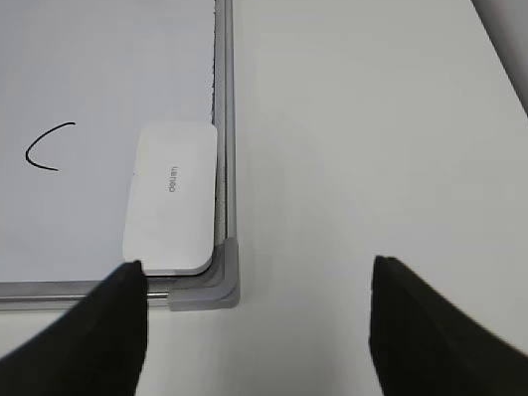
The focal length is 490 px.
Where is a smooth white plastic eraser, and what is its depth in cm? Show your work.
Location: (168, 232)
Edges: (129, 197), (213, 200)
Apparent size = sqrt((213 - 129)^2 + (200 - 197)^2) = 84 px
Actual size: about 6.1 cm
Depth = focal length * actual size / apparent size = 490 * 6.1 / 84 = 35.6 cm
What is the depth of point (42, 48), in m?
0.49
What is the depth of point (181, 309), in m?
0.34
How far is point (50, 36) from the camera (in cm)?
49.8
